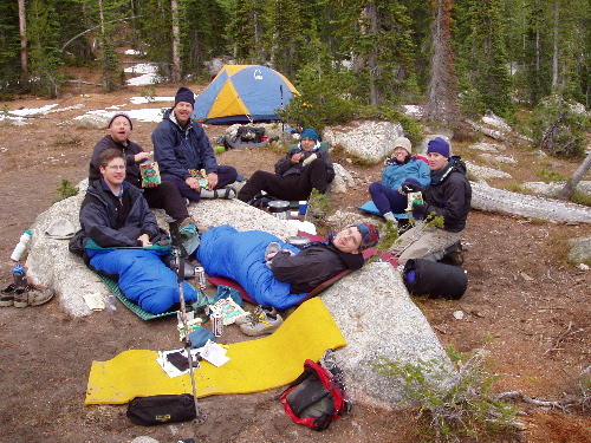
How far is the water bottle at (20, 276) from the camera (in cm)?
472.7
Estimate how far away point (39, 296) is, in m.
4.66
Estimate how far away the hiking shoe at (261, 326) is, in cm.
430.5
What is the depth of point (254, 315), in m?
4.40
